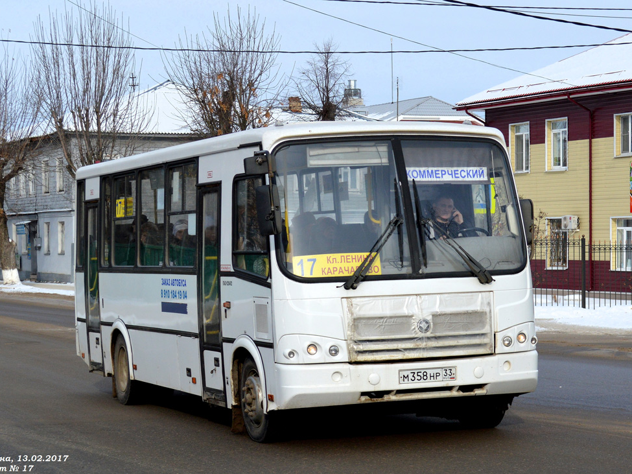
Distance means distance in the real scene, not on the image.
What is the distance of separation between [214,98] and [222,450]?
2721 cm

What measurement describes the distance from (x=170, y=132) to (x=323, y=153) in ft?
149

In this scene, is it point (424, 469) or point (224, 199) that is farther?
point (224, 199)

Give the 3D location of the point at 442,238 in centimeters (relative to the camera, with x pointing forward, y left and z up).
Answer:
(769, -100, -1)

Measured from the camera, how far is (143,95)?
57.3m

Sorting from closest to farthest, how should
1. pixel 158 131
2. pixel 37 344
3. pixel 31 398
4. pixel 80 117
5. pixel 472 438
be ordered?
pixel 472 438 → pixel 31 398 → pixel 37 344 → pixel 80 117 → pixel 158 131

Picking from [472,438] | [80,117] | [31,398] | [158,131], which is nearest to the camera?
[472,438]

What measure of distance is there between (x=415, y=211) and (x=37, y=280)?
161 feet

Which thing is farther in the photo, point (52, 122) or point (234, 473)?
point (52, 122)

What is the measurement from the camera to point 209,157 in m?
8.74

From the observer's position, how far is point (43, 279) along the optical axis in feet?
174

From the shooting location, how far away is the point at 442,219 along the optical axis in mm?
7735

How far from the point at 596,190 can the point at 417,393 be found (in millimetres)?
26101

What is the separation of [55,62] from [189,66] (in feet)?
22.2

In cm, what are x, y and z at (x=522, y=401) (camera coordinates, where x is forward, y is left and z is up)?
(1011, -214, -171)

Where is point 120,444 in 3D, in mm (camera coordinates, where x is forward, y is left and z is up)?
(8171, 1635, -1739)

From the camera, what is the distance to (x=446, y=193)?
25.7 feet

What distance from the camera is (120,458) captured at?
7.51 m

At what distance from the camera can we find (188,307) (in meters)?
9.12

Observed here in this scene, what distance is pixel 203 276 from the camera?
8.81 m

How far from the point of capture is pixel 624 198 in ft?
102

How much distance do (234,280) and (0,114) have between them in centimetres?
4020

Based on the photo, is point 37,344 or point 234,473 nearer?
point 234,473
